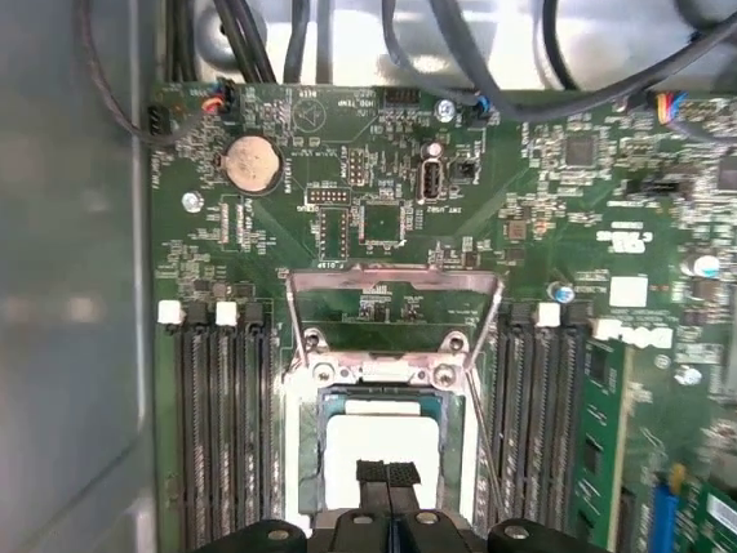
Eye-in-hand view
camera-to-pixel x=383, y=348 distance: 202 millimetres
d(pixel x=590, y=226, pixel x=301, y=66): 130 millimetres
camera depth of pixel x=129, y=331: 186 millimetres
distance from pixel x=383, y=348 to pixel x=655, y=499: 128 millimetres
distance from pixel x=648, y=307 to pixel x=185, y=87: 198 millimetres
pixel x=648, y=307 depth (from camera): 202 millimetres
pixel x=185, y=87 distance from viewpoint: 192 millimetres
